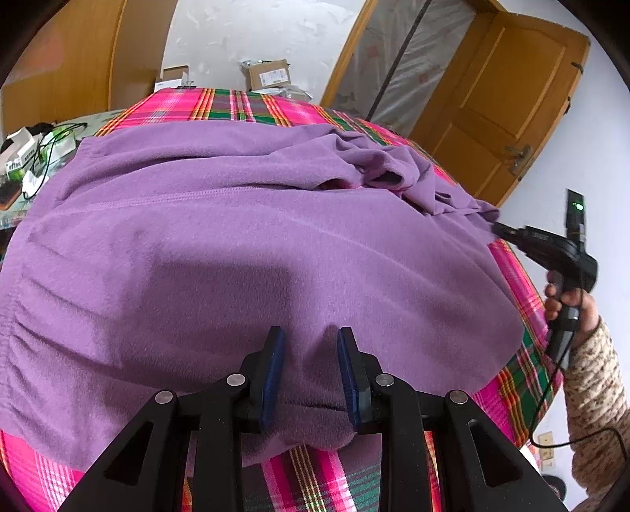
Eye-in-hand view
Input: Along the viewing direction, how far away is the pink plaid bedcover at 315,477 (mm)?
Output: 88
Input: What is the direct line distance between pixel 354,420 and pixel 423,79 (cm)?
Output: 204.1
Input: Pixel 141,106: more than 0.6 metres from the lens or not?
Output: No.
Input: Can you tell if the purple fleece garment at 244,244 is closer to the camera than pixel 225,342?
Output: No.
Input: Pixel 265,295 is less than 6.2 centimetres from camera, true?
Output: No.
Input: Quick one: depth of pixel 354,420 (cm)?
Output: 6.7
